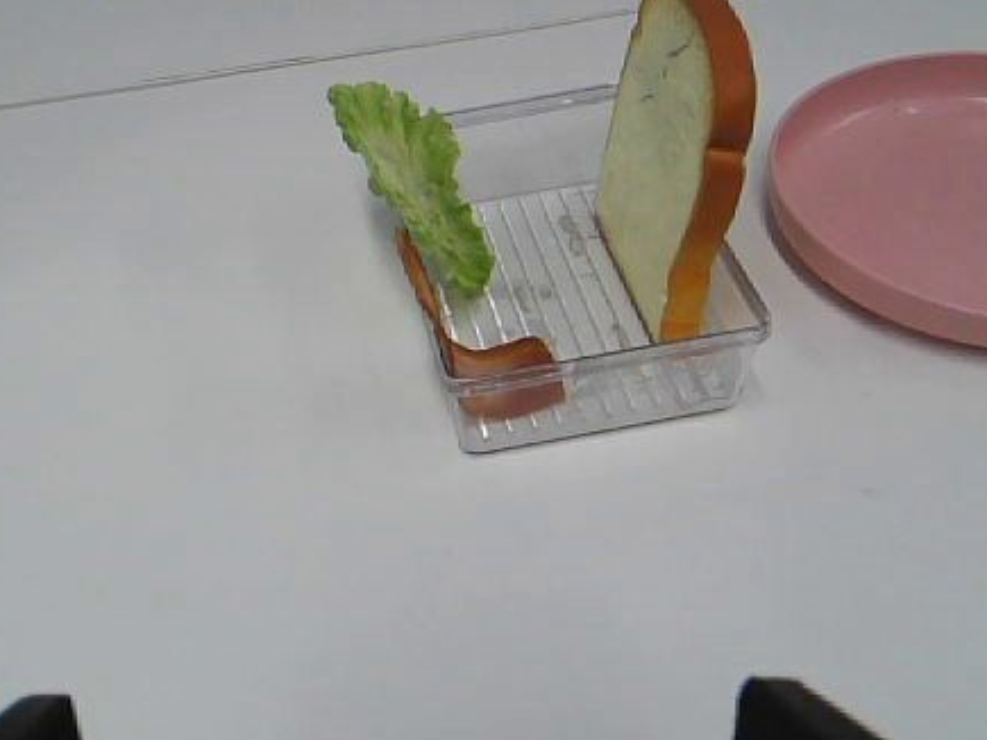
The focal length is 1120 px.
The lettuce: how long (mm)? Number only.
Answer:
112
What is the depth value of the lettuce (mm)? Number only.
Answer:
531
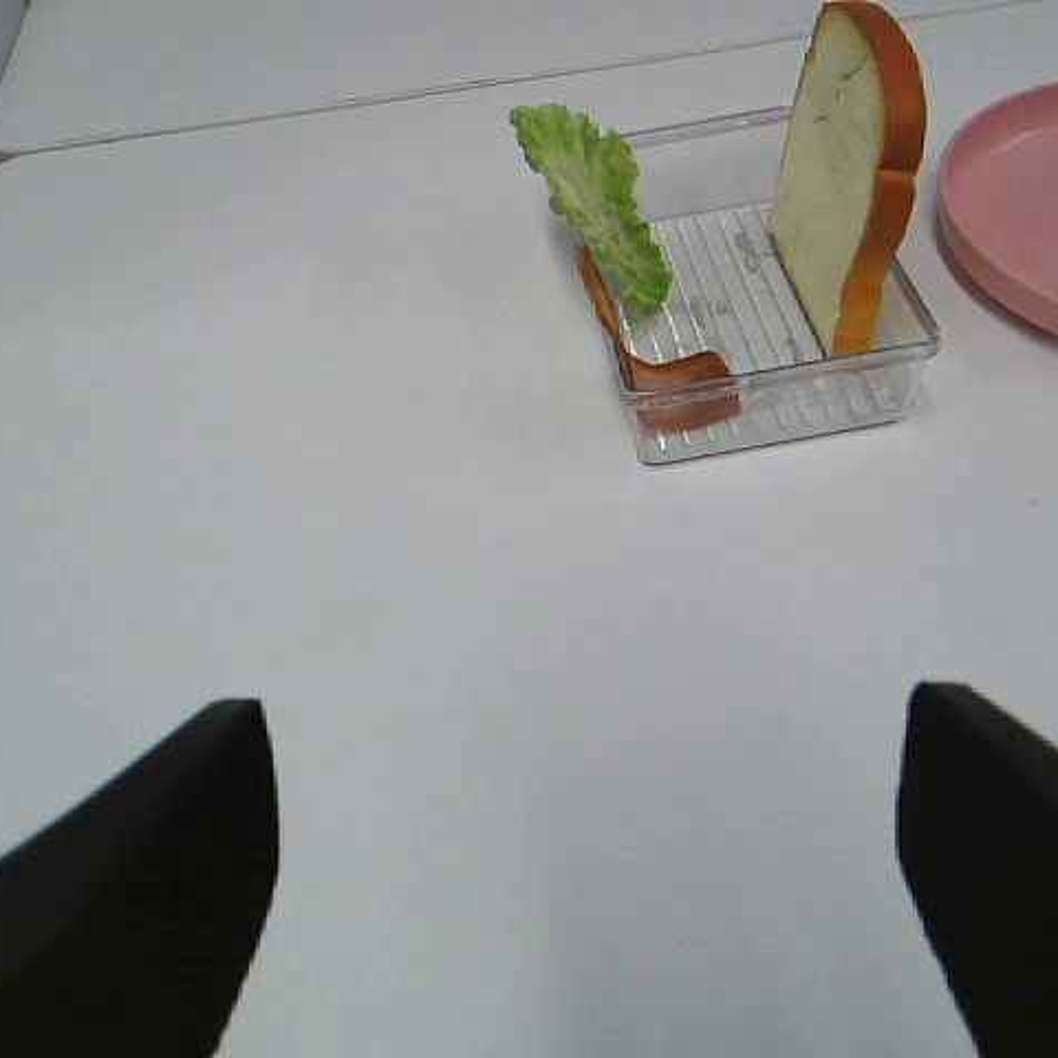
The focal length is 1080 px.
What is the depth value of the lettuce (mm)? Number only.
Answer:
535
